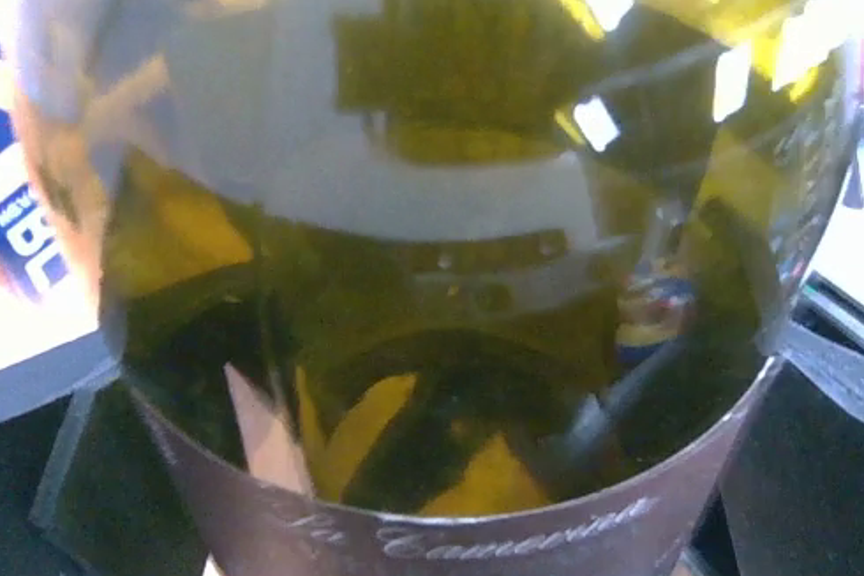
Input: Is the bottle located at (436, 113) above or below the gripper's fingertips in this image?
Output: Above.
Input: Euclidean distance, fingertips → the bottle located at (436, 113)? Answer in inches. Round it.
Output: About 4 inches.
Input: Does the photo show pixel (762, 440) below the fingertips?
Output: Yes.
